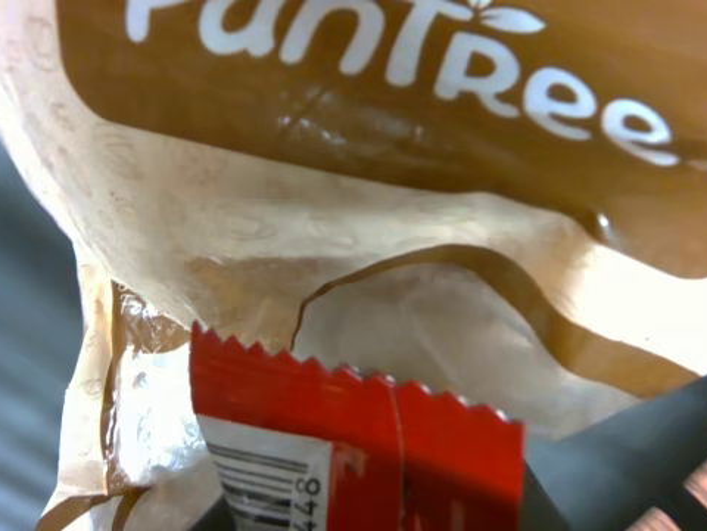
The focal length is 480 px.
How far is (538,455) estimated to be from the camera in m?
0.164

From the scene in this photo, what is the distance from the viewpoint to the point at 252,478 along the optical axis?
0.062 metres

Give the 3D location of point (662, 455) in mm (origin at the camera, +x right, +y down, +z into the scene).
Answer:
(103, 63, 154)

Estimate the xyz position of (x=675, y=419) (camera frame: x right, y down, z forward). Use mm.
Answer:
(108, 52, 154)

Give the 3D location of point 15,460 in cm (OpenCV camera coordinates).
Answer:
(-11.3, 6.5, 16.3)

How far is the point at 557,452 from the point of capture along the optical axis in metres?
0.163

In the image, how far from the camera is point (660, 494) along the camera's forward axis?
0.149 m

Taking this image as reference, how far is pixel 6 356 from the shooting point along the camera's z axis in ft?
0.507

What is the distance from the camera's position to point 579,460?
0.529ft

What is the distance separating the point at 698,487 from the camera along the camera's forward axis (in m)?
0.143

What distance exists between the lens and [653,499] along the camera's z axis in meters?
0.150

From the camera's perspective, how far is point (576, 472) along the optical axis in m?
0.161
